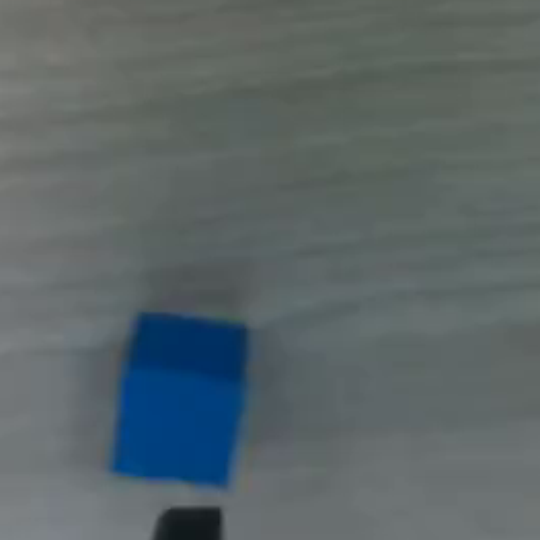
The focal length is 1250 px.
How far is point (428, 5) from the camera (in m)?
0.264
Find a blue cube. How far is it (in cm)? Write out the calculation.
Pixel: (183, 380)
Edges: (170, 479), (193, 318)
Span in the image = sqrt((193 - 170)**2 + (479 - 318)**2) = 163 px
Physical span ~ 3.5 cm
Distance = focal length * physical span / span in the image = 1250 * 3.5 / 163 = 26.8 cm
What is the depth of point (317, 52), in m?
0.266
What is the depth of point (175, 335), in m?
0.272
